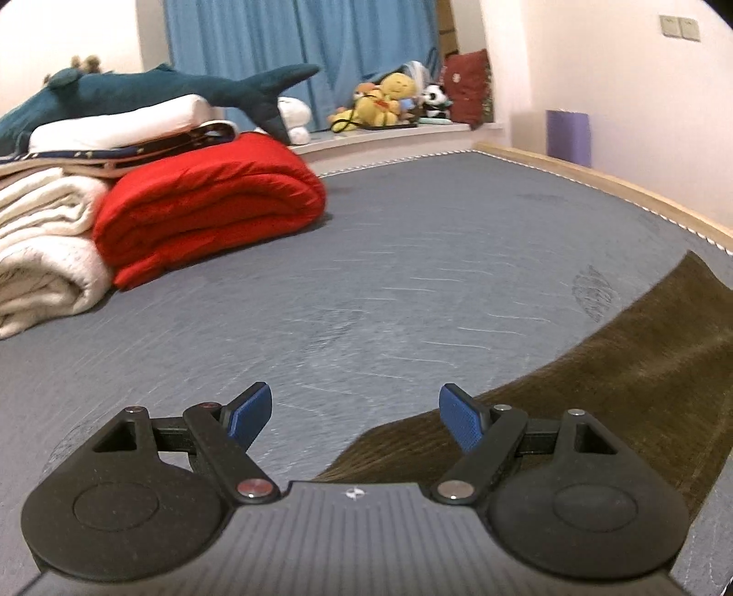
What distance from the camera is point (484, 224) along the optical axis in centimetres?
70.1

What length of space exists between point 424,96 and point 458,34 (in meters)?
0.483

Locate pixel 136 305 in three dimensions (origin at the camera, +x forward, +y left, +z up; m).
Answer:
(0.634, 0.497, -0.014)

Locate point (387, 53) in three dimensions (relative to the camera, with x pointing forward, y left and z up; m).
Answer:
(1.604, -0.154, 1.438)

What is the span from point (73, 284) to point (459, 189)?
1094 millimetres

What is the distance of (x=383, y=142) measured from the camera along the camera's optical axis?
1.311m

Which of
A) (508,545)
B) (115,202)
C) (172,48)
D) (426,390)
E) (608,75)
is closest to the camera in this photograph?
(508,545)

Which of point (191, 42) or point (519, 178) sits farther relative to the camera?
point (191, 42)

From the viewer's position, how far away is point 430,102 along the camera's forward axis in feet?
4.640

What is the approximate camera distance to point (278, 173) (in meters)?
0.701

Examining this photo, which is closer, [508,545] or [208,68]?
[508,545]

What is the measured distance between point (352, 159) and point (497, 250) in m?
0.908

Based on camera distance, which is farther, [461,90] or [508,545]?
[461,90]

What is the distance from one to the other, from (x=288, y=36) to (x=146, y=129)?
132.2cm

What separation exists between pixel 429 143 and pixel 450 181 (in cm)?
48.5

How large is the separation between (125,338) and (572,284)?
2.630ft

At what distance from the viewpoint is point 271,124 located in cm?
82.3

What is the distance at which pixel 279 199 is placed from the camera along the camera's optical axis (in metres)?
0.733

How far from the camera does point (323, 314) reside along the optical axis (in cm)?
50.6

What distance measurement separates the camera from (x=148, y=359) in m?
0.472

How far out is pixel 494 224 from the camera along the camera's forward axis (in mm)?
693

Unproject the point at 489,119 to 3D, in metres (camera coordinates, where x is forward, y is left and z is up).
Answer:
(1.358, -0.605, 0.845)

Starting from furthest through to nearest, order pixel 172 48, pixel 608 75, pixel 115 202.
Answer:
pixel 172 48, pixel 608 75, pixel 115 202
